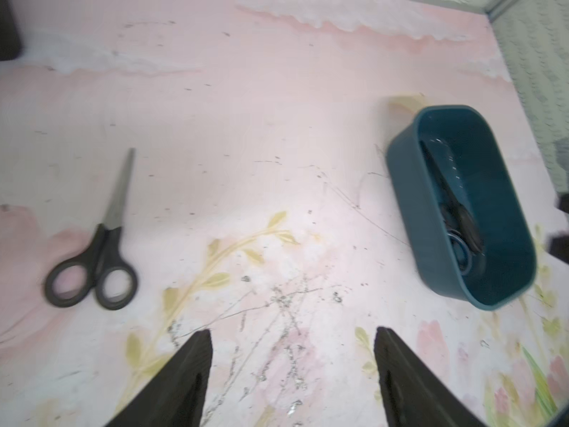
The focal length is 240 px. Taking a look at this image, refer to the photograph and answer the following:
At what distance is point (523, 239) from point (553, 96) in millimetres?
444

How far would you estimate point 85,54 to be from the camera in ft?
0.808

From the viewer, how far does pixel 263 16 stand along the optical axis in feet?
1.073

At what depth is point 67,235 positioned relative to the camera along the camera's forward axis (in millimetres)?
215

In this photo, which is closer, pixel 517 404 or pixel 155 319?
pixel 155 319

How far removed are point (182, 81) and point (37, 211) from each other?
0.178 m

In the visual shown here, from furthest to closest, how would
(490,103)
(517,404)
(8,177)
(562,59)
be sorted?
(562,59), (490,103), (517,404), (8,177)

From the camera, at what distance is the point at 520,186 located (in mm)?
446

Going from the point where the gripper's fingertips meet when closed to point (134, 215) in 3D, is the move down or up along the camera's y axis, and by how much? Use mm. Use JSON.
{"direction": "up", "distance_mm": 47}

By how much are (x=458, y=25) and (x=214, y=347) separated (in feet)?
2.319

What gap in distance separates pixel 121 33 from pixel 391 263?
40.6 centimetres

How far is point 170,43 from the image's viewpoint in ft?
0.908

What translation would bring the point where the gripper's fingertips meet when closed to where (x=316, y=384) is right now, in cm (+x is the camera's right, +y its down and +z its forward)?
(3.0, 12.1, 15.9)

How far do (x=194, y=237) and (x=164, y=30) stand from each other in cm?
22.9

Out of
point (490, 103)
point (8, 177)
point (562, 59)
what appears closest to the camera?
point (8, 177)

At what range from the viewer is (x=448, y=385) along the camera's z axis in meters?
0.307

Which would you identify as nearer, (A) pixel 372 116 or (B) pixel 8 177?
(B) pixel 8 177

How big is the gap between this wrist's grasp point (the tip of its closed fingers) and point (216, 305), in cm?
16.4

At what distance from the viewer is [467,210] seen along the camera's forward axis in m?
0.378

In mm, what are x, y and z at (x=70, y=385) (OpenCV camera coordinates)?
(-167, 127, 198)

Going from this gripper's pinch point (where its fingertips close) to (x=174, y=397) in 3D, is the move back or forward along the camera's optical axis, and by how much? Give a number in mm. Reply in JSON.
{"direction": "back", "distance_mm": 25}

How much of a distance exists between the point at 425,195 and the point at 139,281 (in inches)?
12.60

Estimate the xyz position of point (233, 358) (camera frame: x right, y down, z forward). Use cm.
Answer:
(-4.9, 13.1, 23.6)

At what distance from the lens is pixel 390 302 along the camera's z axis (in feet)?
0.996

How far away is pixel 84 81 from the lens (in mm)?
241

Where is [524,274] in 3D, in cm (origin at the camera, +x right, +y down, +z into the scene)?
(32.6, 7.7, 31.3)

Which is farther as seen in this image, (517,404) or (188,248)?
(517,404)
